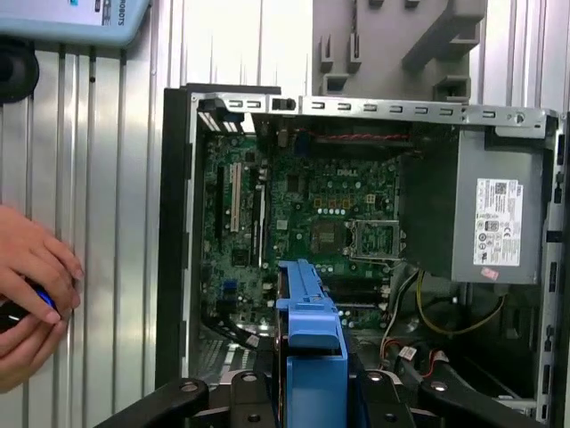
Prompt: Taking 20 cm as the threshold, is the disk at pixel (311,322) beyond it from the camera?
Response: No.

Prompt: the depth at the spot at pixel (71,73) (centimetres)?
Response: About 46.6 cm.

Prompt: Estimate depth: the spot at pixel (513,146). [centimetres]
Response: About 31.3 cm.

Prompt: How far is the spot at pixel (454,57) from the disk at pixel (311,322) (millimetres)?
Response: About 468 mm.

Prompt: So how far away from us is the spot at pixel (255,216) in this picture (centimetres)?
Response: About 38.5 cm.

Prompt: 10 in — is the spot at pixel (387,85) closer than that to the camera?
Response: No.

